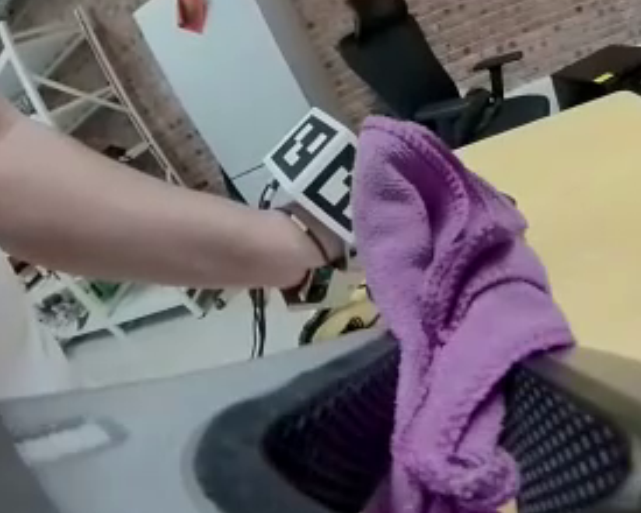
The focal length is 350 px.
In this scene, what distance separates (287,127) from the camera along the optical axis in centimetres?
148.6

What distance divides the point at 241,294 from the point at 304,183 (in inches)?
85.26

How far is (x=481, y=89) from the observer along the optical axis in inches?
52.70

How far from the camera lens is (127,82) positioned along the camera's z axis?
2.221m

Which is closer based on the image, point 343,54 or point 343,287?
point 343,287

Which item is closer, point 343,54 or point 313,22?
point 343,54

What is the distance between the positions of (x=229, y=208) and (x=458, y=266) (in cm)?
22.4

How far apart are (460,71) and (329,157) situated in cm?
183.3

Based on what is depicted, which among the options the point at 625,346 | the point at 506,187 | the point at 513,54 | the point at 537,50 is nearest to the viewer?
the point at 625,346

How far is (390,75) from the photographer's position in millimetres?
1275

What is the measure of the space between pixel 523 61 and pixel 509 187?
1.636 m

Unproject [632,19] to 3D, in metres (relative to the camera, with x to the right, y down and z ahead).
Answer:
(1.679, -1.290, 1.123)

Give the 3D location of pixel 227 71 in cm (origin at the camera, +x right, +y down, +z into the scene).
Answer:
(-42.5, -73.1, 137.4)

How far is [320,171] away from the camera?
261 mm

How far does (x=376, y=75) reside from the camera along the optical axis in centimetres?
124.6

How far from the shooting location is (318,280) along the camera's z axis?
0.333 meters

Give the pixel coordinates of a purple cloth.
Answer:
[434,278]

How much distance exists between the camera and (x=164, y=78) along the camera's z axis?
2.141m
